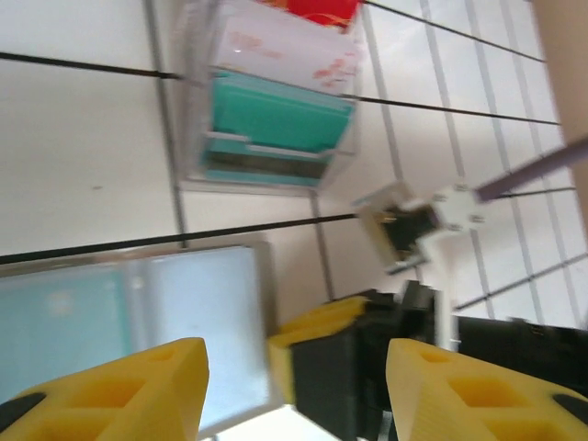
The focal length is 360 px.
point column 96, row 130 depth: 195 millimetres
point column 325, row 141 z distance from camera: 227 millimetres
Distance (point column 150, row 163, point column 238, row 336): 112 millimetres
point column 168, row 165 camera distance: 213 millimetres
